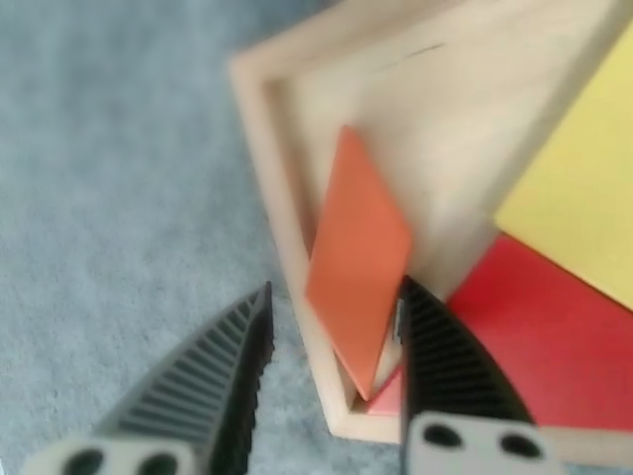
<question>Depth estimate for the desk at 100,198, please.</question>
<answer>20.1 centimeters</answer>
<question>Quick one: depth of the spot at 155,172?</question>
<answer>18.2 centimeters</answer>
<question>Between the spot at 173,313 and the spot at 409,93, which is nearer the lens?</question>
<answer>the spot at 409,93</answer>
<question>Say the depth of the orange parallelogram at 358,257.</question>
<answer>13.0 centimeters</answer>
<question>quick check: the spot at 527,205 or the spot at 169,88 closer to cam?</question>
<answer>the spot at 527,205</answer>
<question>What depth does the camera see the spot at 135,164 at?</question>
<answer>18.6 centimeters</answer>
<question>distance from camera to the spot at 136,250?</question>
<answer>19.8 centimeters</answer>
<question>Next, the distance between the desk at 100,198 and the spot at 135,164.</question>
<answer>2.9 centimeters</answer>
